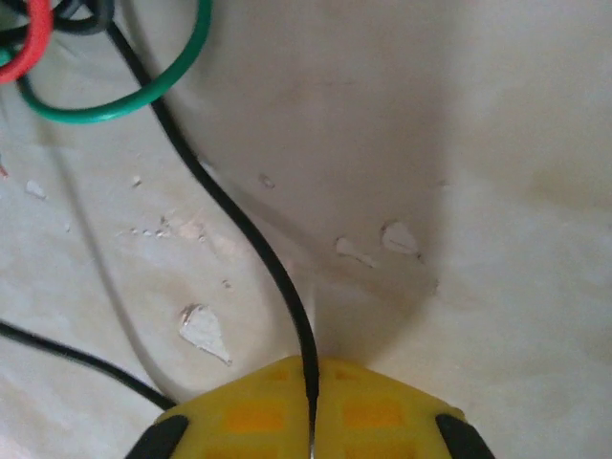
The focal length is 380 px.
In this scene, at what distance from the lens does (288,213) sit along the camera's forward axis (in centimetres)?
8.5

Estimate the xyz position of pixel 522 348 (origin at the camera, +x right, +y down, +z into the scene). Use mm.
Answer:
(45, 24, 78)

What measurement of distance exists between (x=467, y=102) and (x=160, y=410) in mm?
115

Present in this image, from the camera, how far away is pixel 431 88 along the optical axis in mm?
71

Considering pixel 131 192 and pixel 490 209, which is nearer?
pixel 490 209

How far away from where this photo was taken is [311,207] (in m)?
0.08

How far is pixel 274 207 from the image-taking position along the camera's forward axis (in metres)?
0.09

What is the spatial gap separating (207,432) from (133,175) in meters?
0.07

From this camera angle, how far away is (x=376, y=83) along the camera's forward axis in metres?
0.07

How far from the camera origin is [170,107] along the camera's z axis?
0.09 m

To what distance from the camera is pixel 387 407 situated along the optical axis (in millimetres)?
70

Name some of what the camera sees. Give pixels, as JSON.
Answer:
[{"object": "single black cable", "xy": [265, 250]}]

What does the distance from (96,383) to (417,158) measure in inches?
4.54

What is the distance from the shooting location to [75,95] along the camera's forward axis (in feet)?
0.31

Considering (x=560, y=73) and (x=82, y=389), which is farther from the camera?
(x=82, y=389)

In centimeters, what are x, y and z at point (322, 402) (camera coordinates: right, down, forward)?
(0.3, 3.1, 6.9)

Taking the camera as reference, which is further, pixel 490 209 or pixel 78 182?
pixel 78 182
